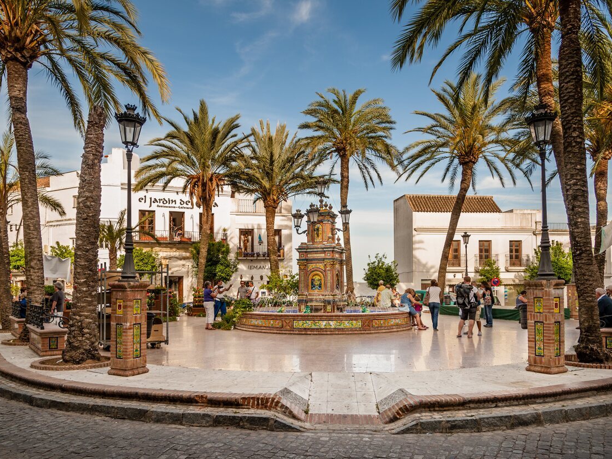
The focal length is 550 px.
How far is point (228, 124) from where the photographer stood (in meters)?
27.0

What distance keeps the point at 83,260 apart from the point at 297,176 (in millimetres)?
20056

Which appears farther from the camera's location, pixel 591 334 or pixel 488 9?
pixel 488 9

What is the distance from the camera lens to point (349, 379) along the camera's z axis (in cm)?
837

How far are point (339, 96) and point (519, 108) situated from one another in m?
8.90

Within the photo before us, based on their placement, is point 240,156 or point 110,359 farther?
point 240,156

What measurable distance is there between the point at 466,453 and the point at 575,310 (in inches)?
699

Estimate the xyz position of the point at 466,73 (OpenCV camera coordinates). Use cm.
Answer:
(374, -366, 1278)

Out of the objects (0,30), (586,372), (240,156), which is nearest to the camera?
(586,372)

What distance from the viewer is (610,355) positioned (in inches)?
368

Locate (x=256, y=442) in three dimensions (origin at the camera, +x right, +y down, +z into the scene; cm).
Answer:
(-52, 223, 573)

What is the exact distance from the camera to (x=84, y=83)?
1445 centimetres

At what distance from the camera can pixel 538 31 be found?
13140mm

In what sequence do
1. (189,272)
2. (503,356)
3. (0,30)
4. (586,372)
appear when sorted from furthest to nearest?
(189,272) > (0,30) > (503,356) > (586,372)

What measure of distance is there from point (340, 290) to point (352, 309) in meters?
1.00

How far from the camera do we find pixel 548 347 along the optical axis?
328 inches

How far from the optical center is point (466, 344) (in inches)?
509

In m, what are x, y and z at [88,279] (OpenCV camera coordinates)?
(-3.81, 0.88, 9.57)

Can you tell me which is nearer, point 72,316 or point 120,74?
point 72,316

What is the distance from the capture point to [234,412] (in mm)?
6501

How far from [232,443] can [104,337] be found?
600 centimetres

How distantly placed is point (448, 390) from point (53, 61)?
13.3 meters

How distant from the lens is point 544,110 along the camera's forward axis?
32.1 ft
